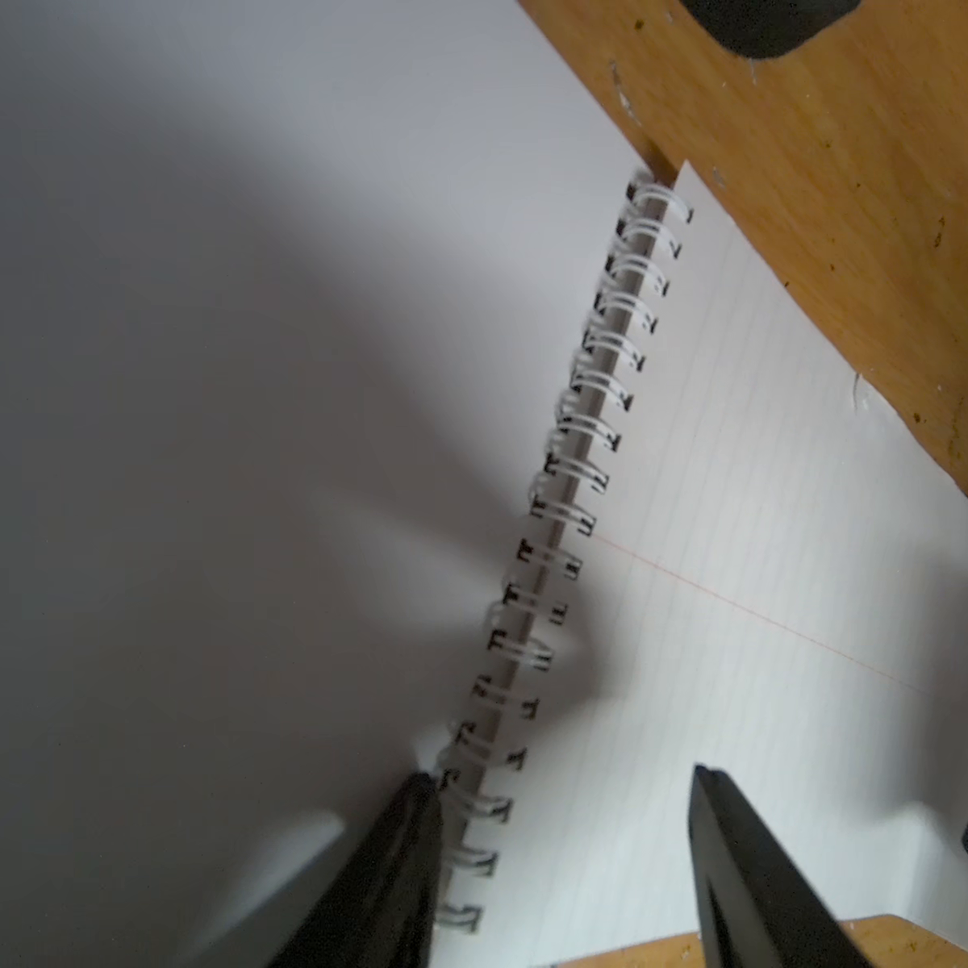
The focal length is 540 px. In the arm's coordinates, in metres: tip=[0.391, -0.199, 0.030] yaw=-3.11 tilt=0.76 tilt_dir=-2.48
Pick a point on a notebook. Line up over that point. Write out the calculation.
Notebook: pixel (202, 344)
Where the gripper would land: (510, 760)
Gap right in the picture ≈ -0.049 m
Gap up in the picture ≈ 0.070 m
Picture right, in the arm's axes = (cos(yaw), sin(yaw)) = (cos(-3.11), sin(-3.11)) = (-1.000, -0.032)
Picture up, in the arm's axes = (-sin(yaw), cos(yaw)) = (0.032, -1.000)
Move = gap right · picture right + gap up · picture up = -0.049 · (-1.000, -0.032) + 0.070 · (0.032, -1.000) = (0.051, -0.068) m
Goal = tip + move = (0.391, -0.199) + (0.051, -0.068) = (0.442, -0.267) m
Length of the move = √(0.051² + (-0.068)²) = 0.085 m
Lined up before the move (within 0.02 m)? 0.085 ≥ 0.02, so no
